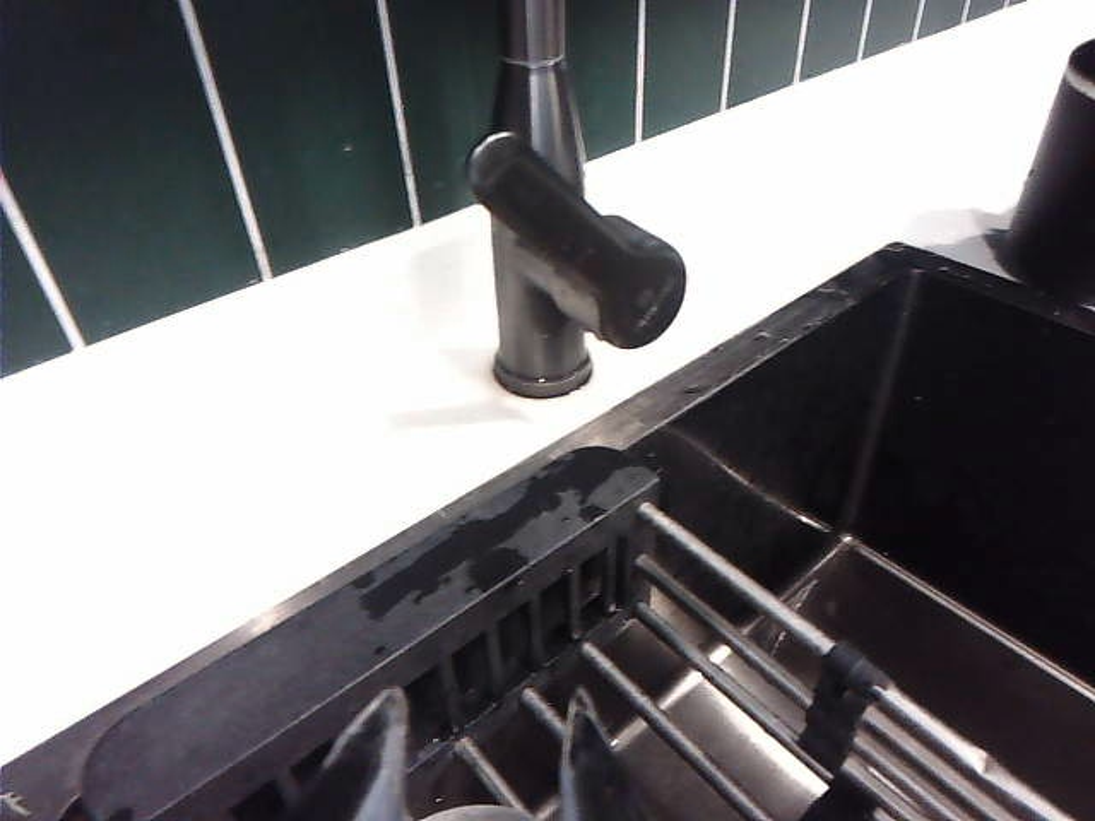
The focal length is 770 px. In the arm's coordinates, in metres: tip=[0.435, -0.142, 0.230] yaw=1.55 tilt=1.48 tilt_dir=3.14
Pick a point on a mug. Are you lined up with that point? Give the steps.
Mug: pixel (1061, 171)
Spot straight below the gripper: below the picture
Offset right in the picture ≈ 0.262 m
Offset up in the picture ≈ 0.359 m
Picture right, in the arm's axes = (cos(yaw), sin(yaw)) = (cos(1.55), sin(1.55)) = (0.021, 1.000)
Picture up, in the arm's axes = (-sin(yaw), cos(yaw)) = (-1.000, 0.021)
Move = offset right * picture right + offset up * picture up = 0.262 * (0.021, 1.000) + 0.359 * (-1.000, 0.021) = (-0.353, 0.270) m
Target = tip + move = (0.435, -0.142) + (-0.353, 0.270) = (0.082, 0.128) m
Distance to move = sqrt((-0.353)^2 + 0.270^2) = 0.444 m
Lined up (within 0.02 m)? 0.444 >= 0.02, so no
